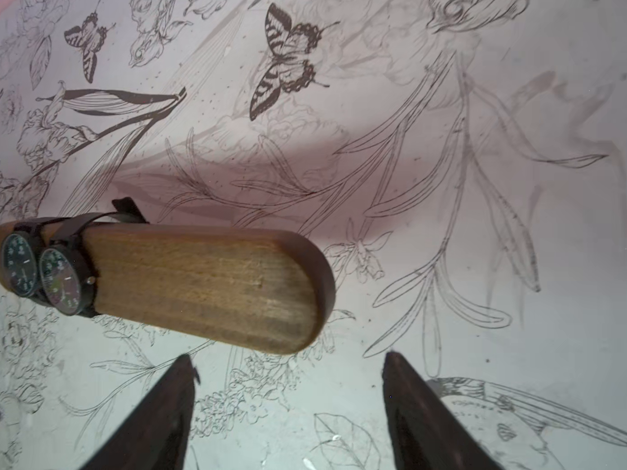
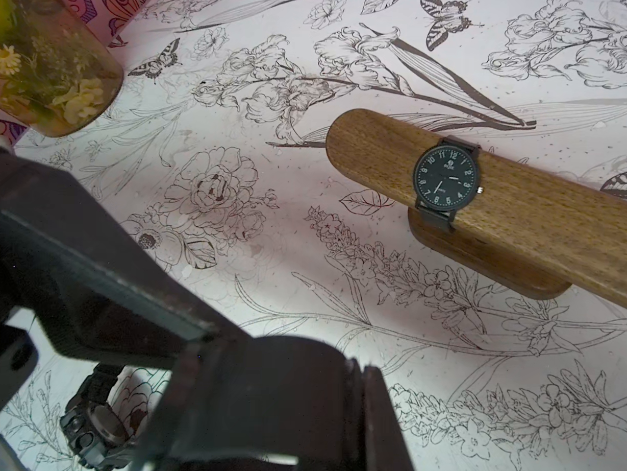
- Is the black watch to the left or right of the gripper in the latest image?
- right
